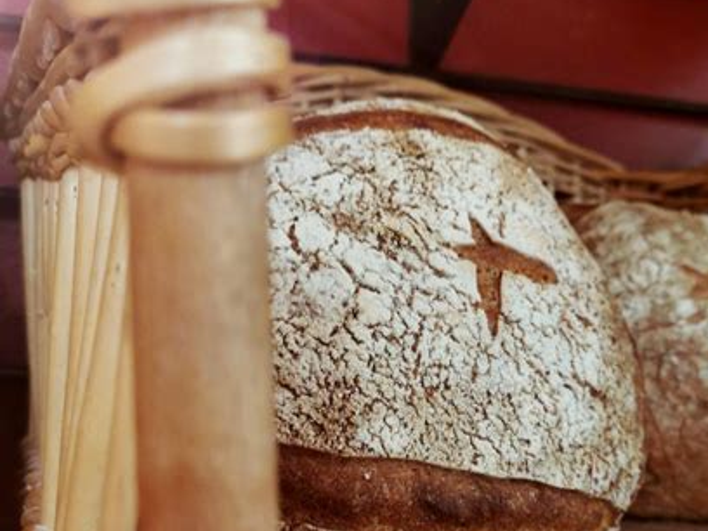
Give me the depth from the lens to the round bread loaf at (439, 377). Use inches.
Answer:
about 27.7 in
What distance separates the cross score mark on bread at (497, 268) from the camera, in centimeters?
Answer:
about 73.6 cm
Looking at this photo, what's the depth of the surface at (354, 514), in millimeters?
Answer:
about 695 mm
